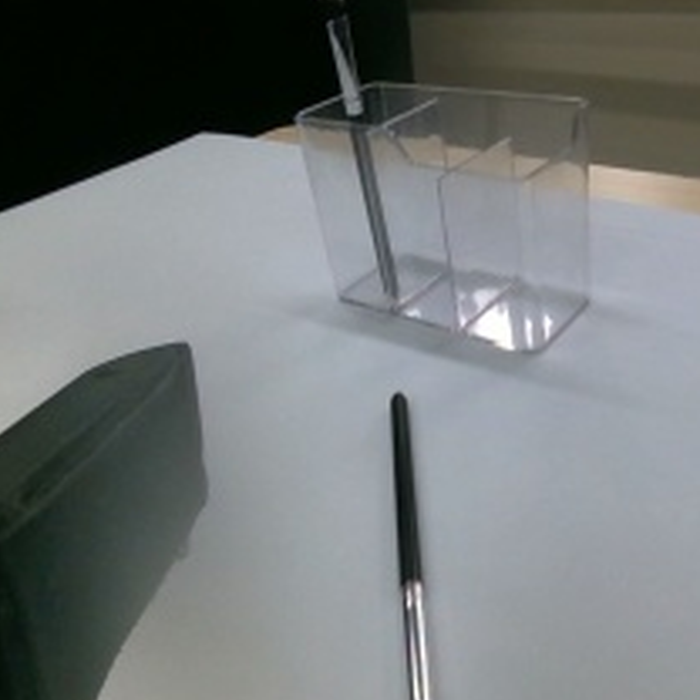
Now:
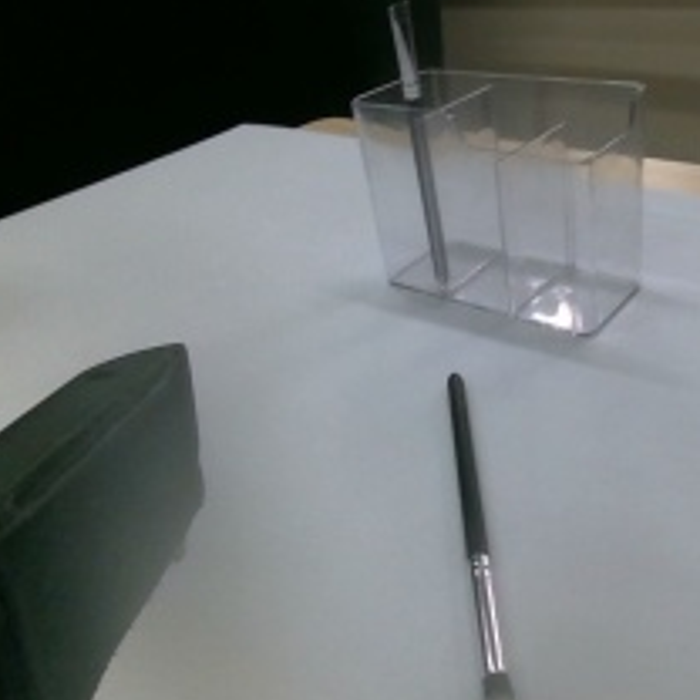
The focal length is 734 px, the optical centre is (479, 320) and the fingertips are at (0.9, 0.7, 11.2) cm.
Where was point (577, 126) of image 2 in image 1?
[522, 140]
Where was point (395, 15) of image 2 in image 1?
[334, 30]
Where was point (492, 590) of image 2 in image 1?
[423, 623]
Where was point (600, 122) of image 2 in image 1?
[545, 137]
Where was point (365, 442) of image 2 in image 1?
[305, 465]
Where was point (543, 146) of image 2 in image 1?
[486, 162]
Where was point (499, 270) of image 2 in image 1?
[447, 286]
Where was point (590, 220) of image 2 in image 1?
[535, 235]
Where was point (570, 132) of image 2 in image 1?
[516, 147]
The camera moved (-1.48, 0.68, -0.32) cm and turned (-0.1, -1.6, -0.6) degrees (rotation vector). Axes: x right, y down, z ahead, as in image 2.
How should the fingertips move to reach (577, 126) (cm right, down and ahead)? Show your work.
Same point in image 1: (522, 140)
Lens distortion: small
With the camera's turn undone = (522, 140) rotated by (0.1, 1.6, 0.6) degrees = (545, 139)
Parallax in x = 545 − 577 = -32 px
Pixels from centre = 545 − 479 = 66 px
Depth = (focal length × move right − pixels from centre × move ahead) ÷ parallax = (734 × (-1.48) − 66 × (-0.32)) ÷ (-32) = (-1086.32 − (-21.12)) ÷ (-32) = -1065.2 ÷ (-32) = 33.3 cm
Right of the camera = (x − centre x) × depth ÷ focal length = (577 − 479) × 33.3 ÷ 734 = 4.4 cm
Down from the camera = (y − centre y) × depth ÷ focal length = (126 − 320) × 33.3 ÷ 734 = -8.8 cm
From the fingertips = (right, down, depth) − fingertips = (4.4, -8.8, 33.3) − (0.9, 0.7, 11.2) = (3.5, -9.5, 22.1) cm
Between the fingers? no
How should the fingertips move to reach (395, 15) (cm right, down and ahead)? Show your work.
Same point in image 1: (334, 30)
Lens distortion: small
With the camera's turn undone = (334, 30) rotated by (0.1, 1.6, 0.6) degrees = (358, 29)
Parallax in x = 358 − 395 = -37 px
Pixels from centre = 358 − 479 = -121 px
Depth = (focal length × move right − pixels from centre × move ahead) ÷ parallax = (734 × (-1.48) − (-121) × (-0.32)) ÷ (-37) = (-1086.32 − 38.72) ÷ (-37) = -1125.04 ÷ (-37) = 30.4 cm
Right of the camera = (x − centre x) × depth ÷ focal length = (395 − 479) × 30.4 ÷ 734 = -3.5 cm
Down from the camera = (y − centre y) × depth ÷ focal length = (15 − 320) × 30.4 ÷ 734 = -12.6 cm
From the fingertips = (right, down, depth) − fingertips = (-3.5, -12.6, 30.4) − (0.9, 0.7, 11.2) = (-4.4, -13.3, 19.2) cm
Between the fingers? no
